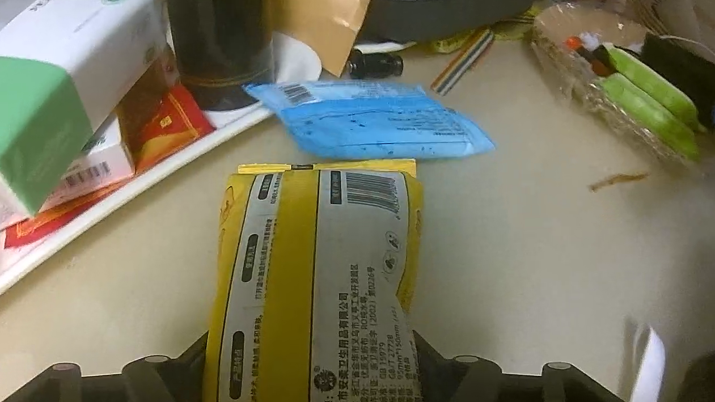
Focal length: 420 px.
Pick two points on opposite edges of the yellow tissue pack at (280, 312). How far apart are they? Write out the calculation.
Real size ≈ 5.9 cm
Endpoints: (212, 313), (406, 312)
Size in pixels = √((406 - 212)² + (313 - 312)²) = 194 px
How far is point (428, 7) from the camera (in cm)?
24.9
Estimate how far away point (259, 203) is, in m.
0.15
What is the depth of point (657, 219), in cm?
20.9
